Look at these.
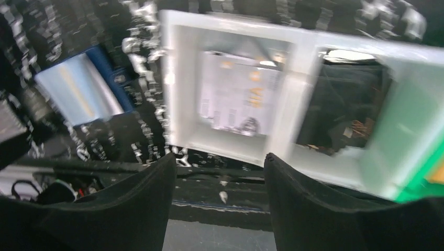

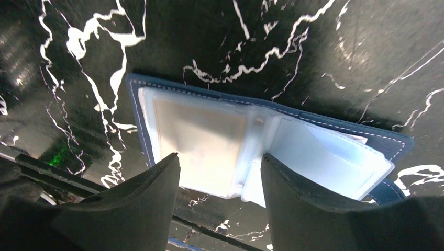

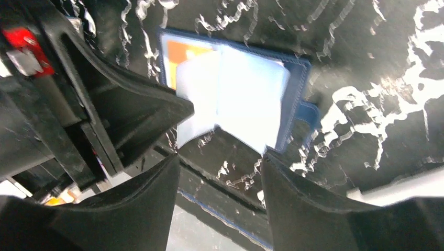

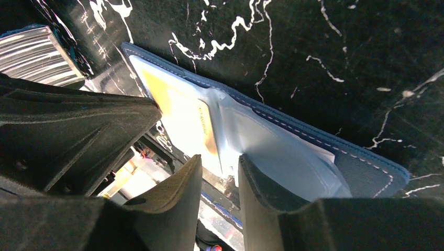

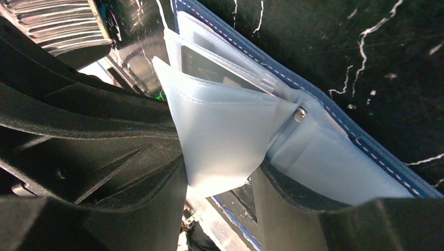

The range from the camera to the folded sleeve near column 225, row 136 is 103 mm.
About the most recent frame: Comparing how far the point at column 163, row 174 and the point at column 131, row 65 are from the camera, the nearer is the point at column 163, row 174.
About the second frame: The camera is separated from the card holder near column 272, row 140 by 141 mm.
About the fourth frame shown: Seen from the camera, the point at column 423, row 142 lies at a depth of 66 mm.
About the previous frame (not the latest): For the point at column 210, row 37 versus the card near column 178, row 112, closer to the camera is the point at column 210, row 37.
